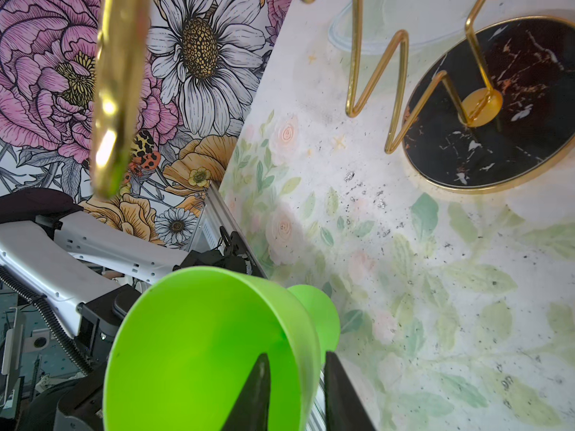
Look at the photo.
So how far away from us is the wall @ (199, 72) in this picture? [cm]
57.4

How far does the surface at (19, 142) lie from the point of view of this shot? [cm]
49.1

Tell me how far into the scene the surface at (299, 27) sits, measured from the camera. [cm]
50.6

Which is nearest the camera out of the surface at (557, 320) and the surface at (8, 57)?
surface at (557, 320)

quick check: the surface at (553, 400) or the surface at (83, 74) closer to cam?
surface at (553, 400)

Give the depth of the surface at (488, 195) relative to the camera. [cm]
23.8

how far away is the surface at (488, 195) from the wall @ (199, 72)
[cm]
59.8

Taking depth into account, what's the distance between the surface at (19, 142) and the surface at (299, 27)? [cm]
58.4

